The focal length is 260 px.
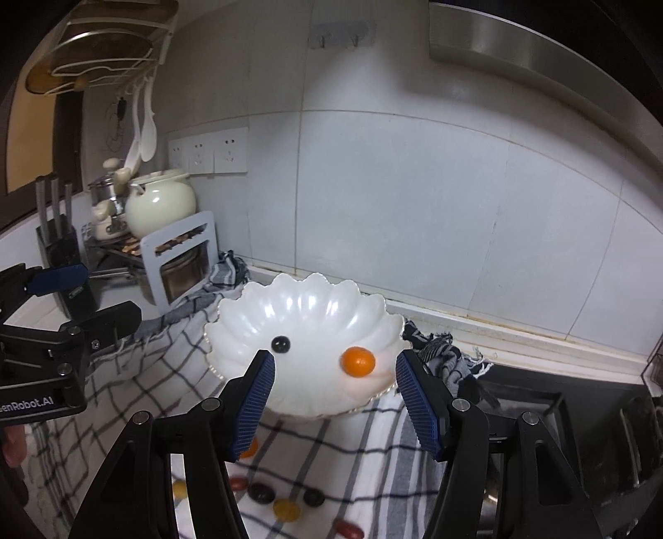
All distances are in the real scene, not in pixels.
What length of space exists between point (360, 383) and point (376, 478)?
134 millimetres

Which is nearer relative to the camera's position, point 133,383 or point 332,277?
point 133,383

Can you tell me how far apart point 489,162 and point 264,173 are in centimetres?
37.9

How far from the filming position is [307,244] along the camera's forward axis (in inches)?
18.29

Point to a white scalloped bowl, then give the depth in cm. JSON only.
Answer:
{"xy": [315, 298], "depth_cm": 45.0}

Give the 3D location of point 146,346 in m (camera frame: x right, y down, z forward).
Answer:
(-0.316, 0.103, 0.331)

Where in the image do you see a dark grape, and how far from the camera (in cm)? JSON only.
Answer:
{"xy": [281, 344], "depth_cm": 36.0}

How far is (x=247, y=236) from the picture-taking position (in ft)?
1.64

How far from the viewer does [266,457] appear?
23.3 centimetres

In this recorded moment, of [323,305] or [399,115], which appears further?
[323,305]

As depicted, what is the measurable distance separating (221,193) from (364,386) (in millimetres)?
452

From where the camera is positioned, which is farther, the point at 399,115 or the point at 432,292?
the point at 432,292

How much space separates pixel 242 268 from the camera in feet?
1.66

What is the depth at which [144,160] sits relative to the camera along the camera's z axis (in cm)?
36.2

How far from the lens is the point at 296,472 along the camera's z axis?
22.2 centimetres

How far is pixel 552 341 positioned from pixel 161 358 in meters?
0.71

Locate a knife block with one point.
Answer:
[58, 236]

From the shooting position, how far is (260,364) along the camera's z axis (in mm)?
103

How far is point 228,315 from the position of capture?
0.36m

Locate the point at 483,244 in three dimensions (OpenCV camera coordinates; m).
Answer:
(0.236, -0.066, 0.355)
